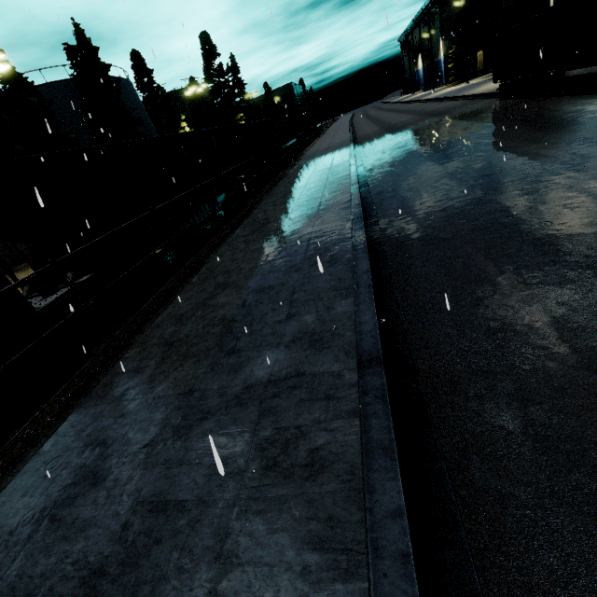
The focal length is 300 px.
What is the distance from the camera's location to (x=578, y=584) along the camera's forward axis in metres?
1.97

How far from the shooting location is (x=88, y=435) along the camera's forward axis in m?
4.54

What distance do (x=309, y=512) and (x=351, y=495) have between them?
1.30 ft

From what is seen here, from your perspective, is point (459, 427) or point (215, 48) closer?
point (459, 427)

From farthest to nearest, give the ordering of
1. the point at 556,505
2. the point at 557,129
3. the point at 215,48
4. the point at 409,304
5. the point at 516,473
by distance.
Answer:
1. the point at 215,48
2. the point at 557,129
3. the point at 409,304
4. the point at 516,473
5. the point at 556,505

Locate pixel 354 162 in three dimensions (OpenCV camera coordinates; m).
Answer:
(3.26, -7.96, 17.52)

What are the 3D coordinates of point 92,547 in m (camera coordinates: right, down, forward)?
(-2.08, 2.51, 3.02)

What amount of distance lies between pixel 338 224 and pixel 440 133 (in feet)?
44.6

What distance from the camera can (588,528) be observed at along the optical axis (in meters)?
2.17

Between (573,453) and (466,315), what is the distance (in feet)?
6.95

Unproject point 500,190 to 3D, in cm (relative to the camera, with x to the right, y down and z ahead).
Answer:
(528, -282, 780)

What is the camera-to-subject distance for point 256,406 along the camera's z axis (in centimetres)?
390

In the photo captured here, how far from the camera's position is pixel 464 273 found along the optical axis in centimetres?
528

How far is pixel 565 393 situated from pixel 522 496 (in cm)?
123

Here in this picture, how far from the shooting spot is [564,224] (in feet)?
18.1

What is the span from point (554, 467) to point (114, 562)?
4.07 meters

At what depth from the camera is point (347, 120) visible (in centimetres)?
7531

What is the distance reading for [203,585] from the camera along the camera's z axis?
2432 mm

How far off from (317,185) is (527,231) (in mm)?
11342

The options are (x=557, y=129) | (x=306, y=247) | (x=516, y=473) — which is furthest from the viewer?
(x=557, y=129)

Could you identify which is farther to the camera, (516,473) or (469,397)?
(469,397)

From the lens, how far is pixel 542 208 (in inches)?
248

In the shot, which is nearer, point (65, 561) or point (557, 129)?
point (65, 561)
